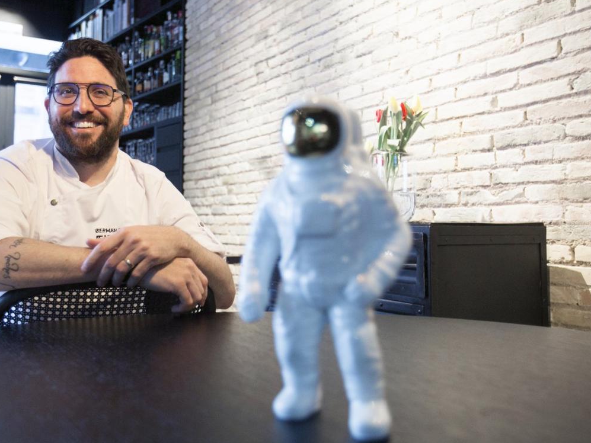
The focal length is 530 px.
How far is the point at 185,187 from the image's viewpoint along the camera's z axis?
4.54 m

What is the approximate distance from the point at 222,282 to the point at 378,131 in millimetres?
1055

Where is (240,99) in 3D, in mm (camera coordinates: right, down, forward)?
(-405, -898, 3877)

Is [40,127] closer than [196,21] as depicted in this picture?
No

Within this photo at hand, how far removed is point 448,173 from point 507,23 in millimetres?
647

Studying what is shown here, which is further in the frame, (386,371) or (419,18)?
(419,18)

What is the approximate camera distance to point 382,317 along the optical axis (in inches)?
40.1

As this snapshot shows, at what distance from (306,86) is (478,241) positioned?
5.87 feet

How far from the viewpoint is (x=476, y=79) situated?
2272mm

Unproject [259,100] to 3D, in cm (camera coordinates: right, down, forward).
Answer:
(-25, -84, 369)

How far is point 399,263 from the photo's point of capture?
0.43 m

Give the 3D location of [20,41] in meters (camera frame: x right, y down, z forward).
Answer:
(-2.95, -1.93, 5.58)

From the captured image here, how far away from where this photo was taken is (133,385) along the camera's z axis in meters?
0.56

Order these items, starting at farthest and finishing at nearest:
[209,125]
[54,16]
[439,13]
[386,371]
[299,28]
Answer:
[54,16]
[209,125]
[299,28]
[439,13]
[386,371]

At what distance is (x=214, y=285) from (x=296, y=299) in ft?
3.34

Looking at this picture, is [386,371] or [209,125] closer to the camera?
[386,371]

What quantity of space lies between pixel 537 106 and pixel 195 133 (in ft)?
9.66

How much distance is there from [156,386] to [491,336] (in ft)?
1.82

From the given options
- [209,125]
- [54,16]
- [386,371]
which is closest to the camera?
[386,371]

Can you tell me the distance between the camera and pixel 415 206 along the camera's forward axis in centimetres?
250

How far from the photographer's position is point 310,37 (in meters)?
3.25

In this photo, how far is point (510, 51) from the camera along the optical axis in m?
2.16

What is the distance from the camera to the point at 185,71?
452 centimetres
